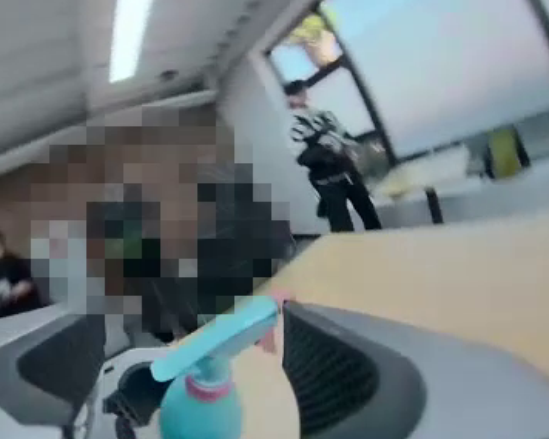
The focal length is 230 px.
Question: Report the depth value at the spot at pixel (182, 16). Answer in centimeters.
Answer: 164.7 cm

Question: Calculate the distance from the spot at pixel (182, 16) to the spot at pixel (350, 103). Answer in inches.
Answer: 77.2 in

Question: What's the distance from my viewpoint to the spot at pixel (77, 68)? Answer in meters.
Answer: 1.420 m

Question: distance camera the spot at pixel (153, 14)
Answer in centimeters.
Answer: 141.3 cm

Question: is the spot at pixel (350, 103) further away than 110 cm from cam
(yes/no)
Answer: Yes

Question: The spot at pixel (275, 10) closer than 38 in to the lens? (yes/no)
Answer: No

